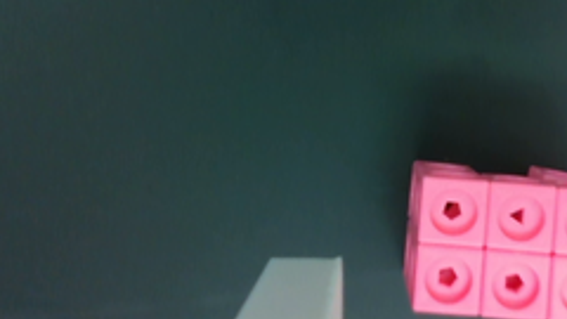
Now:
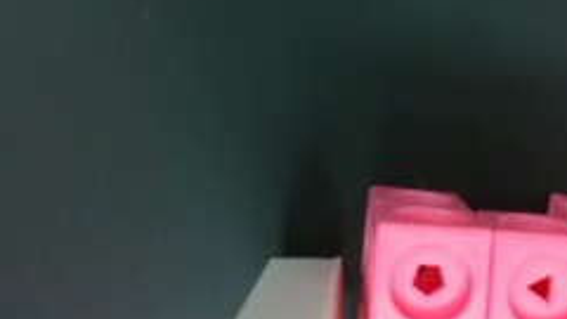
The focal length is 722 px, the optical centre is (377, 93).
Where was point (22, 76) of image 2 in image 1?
[194, 89]
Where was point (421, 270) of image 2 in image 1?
[448, 204]
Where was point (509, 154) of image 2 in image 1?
[502, 141]
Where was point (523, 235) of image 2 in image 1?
[507, 184]
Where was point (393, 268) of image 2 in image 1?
[431, 202]
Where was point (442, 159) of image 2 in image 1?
[459, 143]
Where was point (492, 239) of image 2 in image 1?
[489, 187]
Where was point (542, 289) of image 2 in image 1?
[518, 216]
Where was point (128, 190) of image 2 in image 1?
[259, 161]
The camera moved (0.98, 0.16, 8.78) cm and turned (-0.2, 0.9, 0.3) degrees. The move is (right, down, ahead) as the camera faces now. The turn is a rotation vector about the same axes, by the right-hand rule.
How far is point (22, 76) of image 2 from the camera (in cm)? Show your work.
In image 1: (194, 89)
Lens distortion: small
Corrected for the turn = (194, 89) rotated by (0.2, -0.9, -0.3) degrees = (182, 87)
Shift in x = 182 − 22 = 160 px
Pixels from centre = 182 − 377 = -195 px
Depth = (focal length × move right − pixels from centre × move ahead) / shift = (722 × 0.98 − (-195) × 8.78) / 160 = (707.56 − (-1712.1)) / 160 = 2419.66 / 160 = 15.1 cm
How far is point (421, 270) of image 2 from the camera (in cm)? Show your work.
In image 1: (448, 204)
Lens distortion: small
Corrected for the turn = (448, 204) rotated by (0.2, -0.9, -0.3) degrees = (437, 201)
Shift in y = 201 − 270 = -69 px
Pixels from centre = 201 − 93 = 108 px
Depth = (focal length × move down − pixels from centre × move ahead) / shift = (722 × 0.16 − 108 × 8.78) / (-69) = (115.52 − 948.24) / (-69) = -832.72 / (-69) = 12.1 cm
